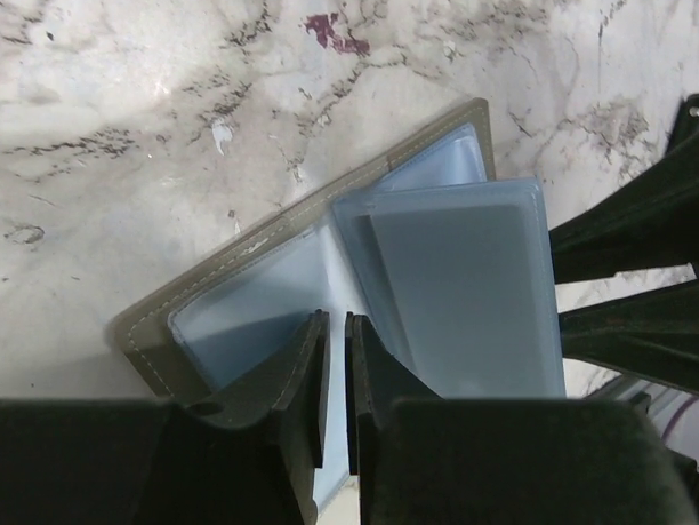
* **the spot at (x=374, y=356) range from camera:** 10.1 cm.
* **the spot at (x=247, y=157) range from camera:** 12.9 cm.
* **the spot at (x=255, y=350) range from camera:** 14.3 cm.
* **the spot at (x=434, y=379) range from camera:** 17.0 cm.
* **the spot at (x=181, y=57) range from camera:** 11.3 cm.
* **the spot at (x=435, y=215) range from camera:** 13.2 cm.
